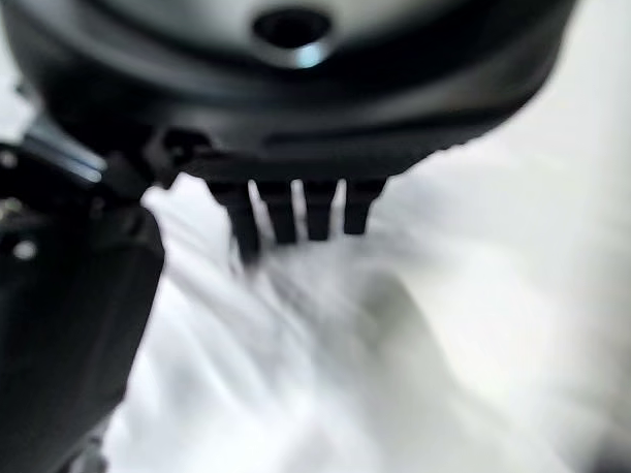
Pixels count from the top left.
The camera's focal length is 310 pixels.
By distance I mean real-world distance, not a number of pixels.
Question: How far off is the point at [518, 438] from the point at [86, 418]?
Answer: approximately 18.5cm

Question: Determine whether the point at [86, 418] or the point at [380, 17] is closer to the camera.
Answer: the point at [380, 17]

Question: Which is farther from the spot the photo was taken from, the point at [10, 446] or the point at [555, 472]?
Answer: the point at [555, 472]

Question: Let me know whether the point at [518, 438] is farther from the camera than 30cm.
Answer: no

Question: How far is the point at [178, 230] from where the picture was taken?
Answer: approximately 18.7cm

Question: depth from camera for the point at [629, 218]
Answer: approximately 18.7cm

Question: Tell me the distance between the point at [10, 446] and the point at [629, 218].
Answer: approximately 28.5cm

